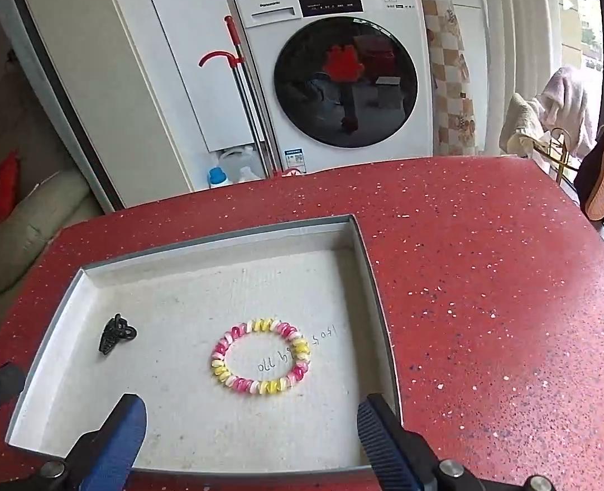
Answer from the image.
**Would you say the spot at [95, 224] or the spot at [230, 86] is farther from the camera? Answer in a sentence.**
Comparing the spot at [230, 86] and the spot at [95, 224], the more distant object is the spot at [230, 86].

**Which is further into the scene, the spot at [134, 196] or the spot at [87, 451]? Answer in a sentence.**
In this photo, of the spot at [134, 196] and the spot at [87, 451], the more distant one is the spot at [134, 196].

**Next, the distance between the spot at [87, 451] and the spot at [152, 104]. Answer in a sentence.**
The vector from the spot at [87, 451] to the spot at [152, 104] has a length of 99.5 cm.

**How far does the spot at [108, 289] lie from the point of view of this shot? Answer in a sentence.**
Seen from the camera, the spot at [108, 289] lies at a depth of 33.8 cm.

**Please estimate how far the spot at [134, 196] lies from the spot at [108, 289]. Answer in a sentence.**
The spot at [108, 289] lies at a distance from the spot at [134, 196] of about 83.9 cm.

